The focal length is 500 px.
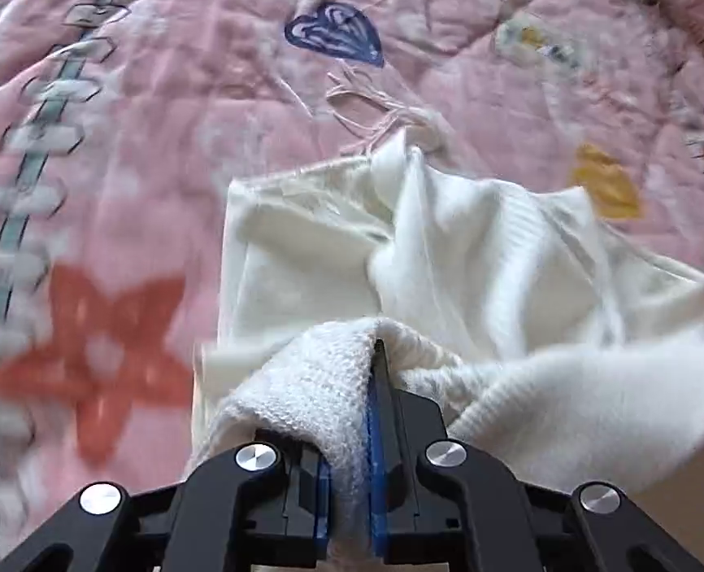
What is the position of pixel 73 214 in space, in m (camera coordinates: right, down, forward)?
(-0.223, -0.053, 0.354)

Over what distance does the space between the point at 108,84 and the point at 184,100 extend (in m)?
0.08

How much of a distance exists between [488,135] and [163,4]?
38.9 cm

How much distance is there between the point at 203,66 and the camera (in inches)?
17.48

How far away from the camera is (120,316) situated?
0.34 m

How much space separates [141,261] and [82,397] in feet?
0.38

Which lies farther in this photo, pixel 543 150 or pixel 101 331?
pixel 543 150

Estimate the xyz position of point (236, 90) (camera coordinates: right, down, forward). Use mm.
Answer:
(-112, -186, 446)

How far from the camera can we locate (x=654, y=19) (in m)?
0.80

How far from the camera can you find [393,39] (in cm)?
53.2

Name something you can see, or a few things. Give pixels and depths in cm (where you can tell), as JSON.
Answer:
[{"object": "pink blanket", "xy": [32, 84], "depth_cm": 37.9}, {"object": "white knitted sweater", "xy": [471, 255]}]

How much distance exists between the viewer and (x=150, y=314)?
352 mm

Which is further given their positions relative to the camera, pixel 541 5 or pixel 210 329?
pixel 541 5

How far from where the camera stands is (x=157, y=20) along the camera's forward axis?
0.45 meters

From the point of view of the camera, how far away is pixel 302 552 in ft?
0.22

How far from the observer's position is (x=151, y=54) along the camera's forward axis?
0.43 meters

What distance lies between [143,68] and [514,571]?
1.624 feet
